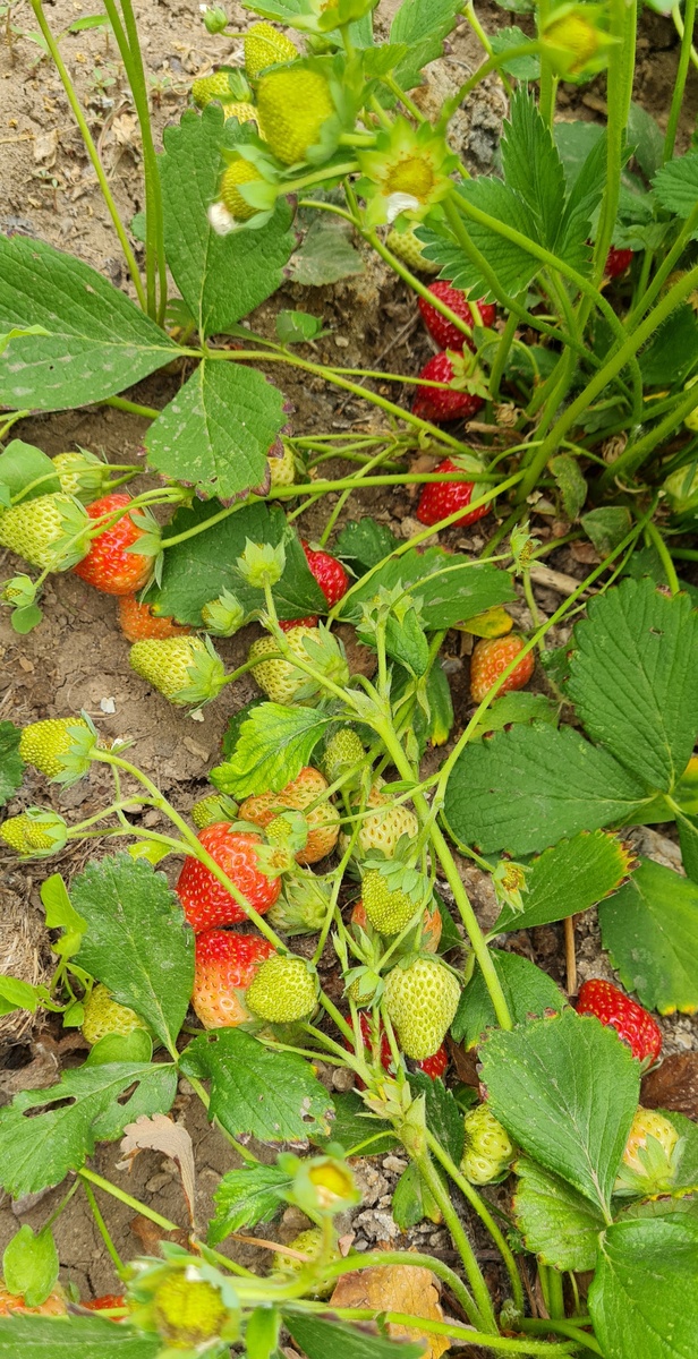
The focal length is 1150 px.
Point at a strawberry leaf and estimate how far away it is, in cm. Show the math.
Location: (194, 237)
Endpoints: (188, 111), (237, 318)
Size in the image = √((237 - 188)² + (318 - 111)²) = 213 px
Actual size ≈ 6.8 cm
Distance from the camera = focal length · actual size / size in the image = 1150 · 6.8 / 213 = 36.7 cm
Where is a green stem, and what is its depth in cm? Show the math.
Location: (482, 1216)
Endpoints: (427, 1129), (522, 1310)
Size in the image = √((522 - 427)² + (1310 - 1129)²) = 204 px
Actual size ≈ 6.0 cm
Distance from the camera = focal length · actual size / size in the image = 1150 · 6.0 / 204 = 33.8 cm
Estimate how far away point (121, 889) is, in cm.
36.6
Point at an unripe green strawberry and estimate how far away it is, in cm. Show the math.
Location: (420, 1005)
Endpoints: (419, 1060), (422, 958)
Size in the image = √((422 - 419)² + (1060 - 958)²) = 102 px
Actual size ≈ 3.0 cm
Distance from the camera = focal length · actual size / size in the image = 1150 · 3.0 / 102 = 33.8 cm
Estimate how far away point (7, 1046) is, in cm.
38.3
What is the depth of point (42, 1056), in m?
0.383
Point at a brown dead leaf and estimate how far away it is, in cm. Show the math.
Location: (163, 1143)
Endpoints: (135, 1121), (195, 1182)
Size in the image = √((195 - 135)² + (1182 - 1121)²) = 86 px
Actual size ≈ 2.6 cm
Distance from the camera = focal length · actual size / size in the image = 1150 · 2.6 / 86 = 34.8 cm
